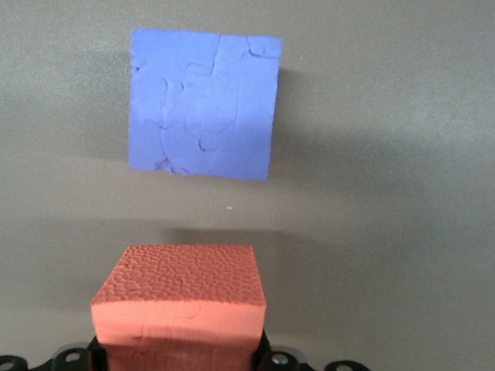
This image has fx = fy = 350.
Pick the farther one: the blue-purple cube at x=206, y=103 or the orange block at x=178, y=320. the blue-purple cube
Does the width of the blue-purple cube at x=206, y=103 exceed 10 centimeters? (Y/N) N
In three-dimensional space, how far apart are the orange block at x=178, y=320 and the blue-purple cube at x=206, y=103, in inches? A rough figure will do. about 3 inches
